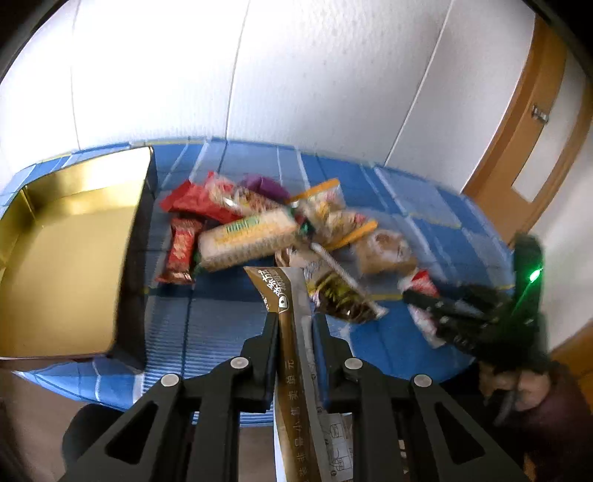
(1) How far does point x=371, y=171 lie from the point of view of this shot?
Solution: ~43.6 centimeters
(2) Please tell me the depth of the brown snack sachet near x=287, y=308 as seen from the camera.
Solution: ~11.5 centimeters
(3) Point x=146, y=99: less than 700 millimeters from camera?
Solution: yes
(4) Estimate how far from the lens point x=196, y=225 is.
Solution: ~22.4 centimeters
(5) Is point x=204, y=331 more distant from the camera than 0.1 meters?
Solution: yes
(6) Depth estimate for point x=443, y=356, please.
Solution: ~19.3 centimeters
